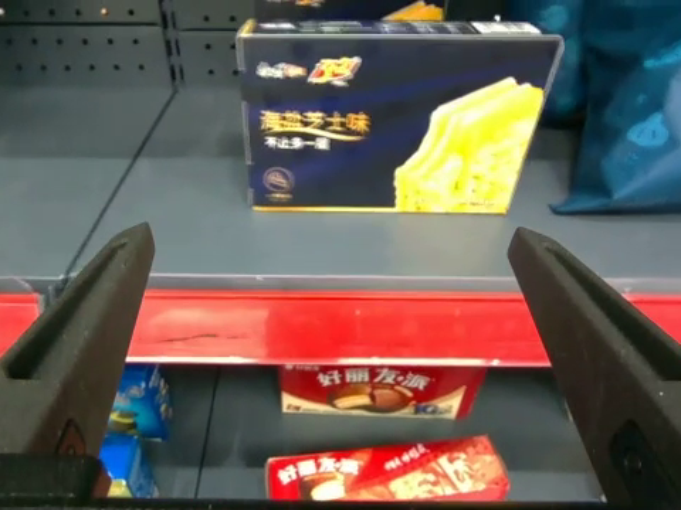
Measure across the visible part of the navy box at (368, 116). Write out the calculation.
Real span: about 16.0 cm
Edge pixels: (245, 115), (539, 118)
Span in pixels = sqrt((539 - 245)^2 + (118 - 115)^2) = 294 px
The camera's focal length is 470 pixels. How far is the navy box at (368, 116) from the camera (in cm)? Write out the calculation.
Distance from the camera = focal length * real span / span in pixels = 470 * 16.0 / 294 = 25.6 cm
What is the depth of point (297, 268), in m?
0.253
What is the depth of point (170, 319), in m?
0.248
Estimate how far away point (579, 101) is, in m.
0.351
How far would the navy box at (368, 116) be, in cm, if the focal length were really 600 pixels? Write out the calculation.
Distance from the camera = focal length * real span / span in pixels = 600 * 16.0 / 294 = 32.7 cm
